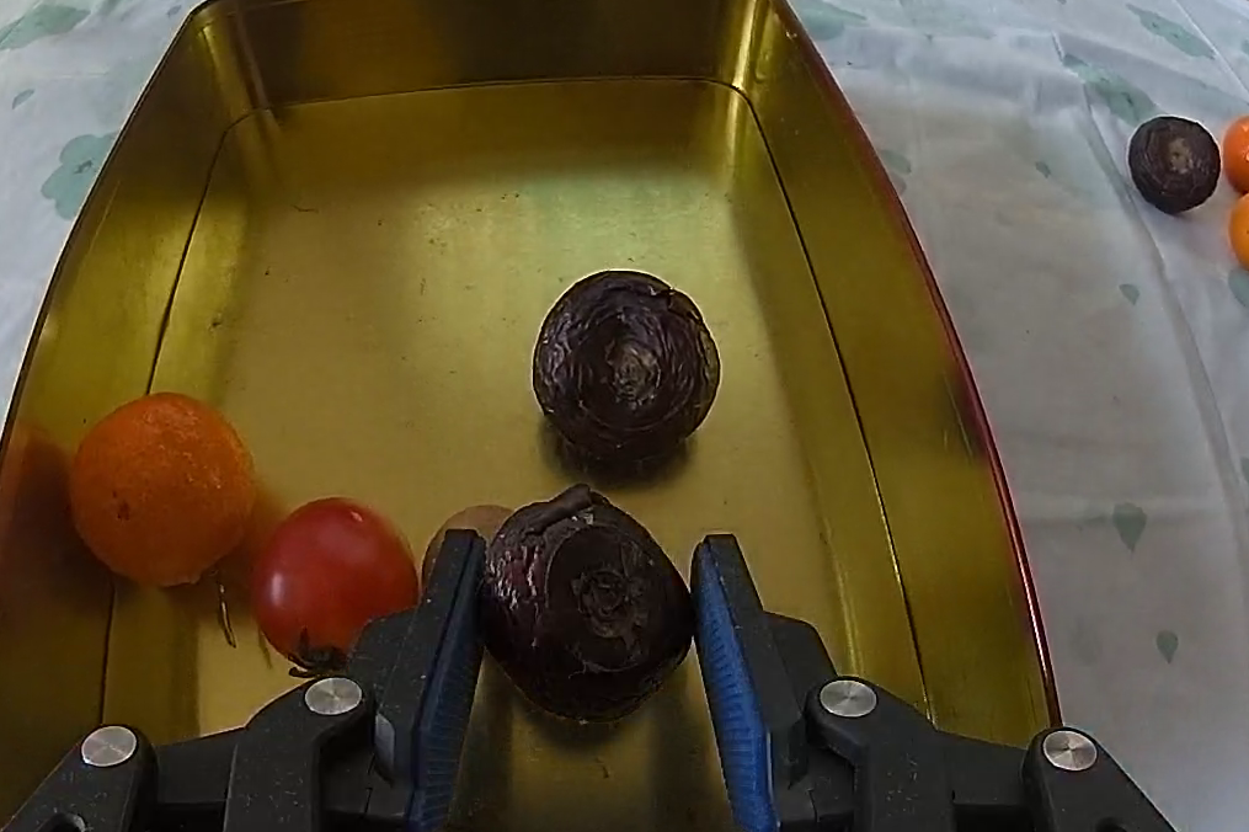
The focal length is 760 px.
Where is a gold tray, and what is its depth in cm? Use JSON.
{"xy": [353, 186], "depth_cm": 20.9}
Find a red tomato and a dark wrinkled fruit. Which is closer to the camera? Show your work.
Red tomato: at (334, 564), depth ≈ 12.2 cm
Dark wrinkled fruit: at (586, 613), depth ≈ 10.1 cm
Comparison: 10.1 < 12.2
Closer: dark wrinkled fruit
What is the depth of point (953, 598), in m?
0.123
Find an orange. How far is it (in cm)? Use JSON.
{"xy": [163, 480], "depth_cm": 12.0}
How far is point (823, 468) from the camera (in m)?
0.164
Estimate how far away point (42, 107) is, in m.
0.241
